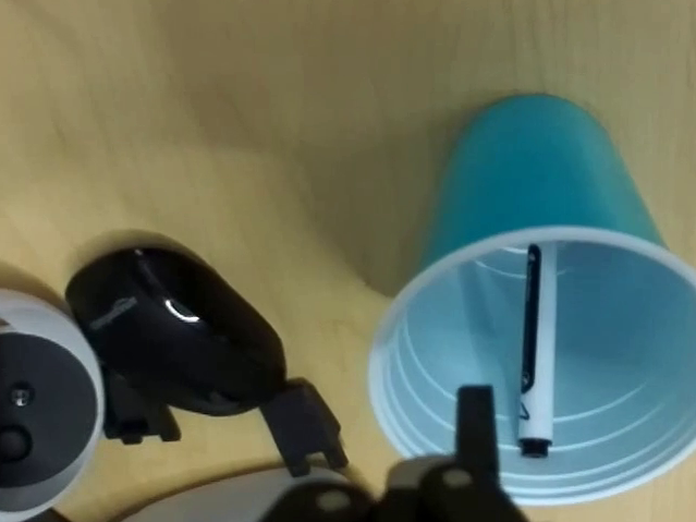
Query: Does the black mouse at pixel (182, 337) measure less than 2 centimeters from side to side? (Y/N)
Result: N
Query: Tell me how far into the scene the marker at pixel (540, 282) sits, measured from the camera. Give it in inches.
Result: Looks like 10.5 inches.
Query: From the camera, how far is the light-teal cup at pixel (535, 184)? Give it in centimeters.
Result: Its depth is about 21.1 centimeters.
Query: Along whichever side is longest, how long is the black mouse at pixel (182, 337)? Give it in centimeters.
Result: About 8.7 centimeters, I think.
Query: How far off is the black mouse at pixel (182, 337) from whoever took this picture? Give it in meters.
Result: Around 0.311 meters.
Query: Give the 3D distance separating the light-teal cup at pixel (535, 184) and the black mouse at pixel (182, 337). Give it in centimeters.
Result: Estimated: 16.8 centimeters.
